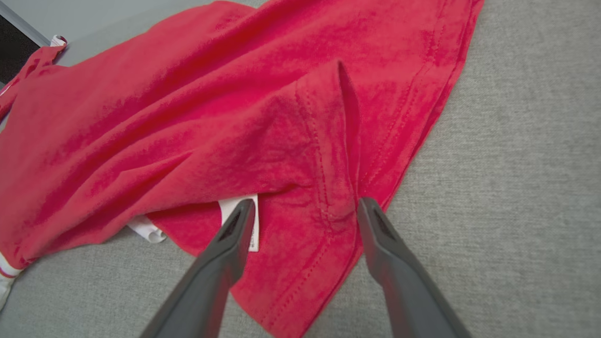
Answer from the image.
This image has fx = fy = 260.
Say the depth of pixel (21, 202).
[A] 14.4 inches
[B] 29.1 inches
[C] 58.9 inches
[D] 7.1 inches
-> [D] 7.1 inches
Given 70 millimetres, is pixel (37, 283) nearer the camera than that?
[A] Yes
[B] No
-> [B] No
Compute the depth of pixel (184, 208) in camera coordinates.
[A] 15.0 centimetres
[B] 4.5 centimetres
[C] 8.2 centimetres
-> [A] 15.0 centimetres
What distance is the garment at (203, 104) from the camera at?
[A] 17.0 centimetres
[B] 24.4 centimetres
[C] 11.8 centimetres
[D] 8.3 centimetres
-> [A] 17.0 centimetres
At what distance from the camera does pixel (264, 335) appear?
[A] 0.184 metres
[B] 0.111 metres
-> [B] 0.111 metres
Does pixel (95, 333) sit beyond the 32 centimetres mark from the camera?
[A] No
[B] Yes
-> [A] No
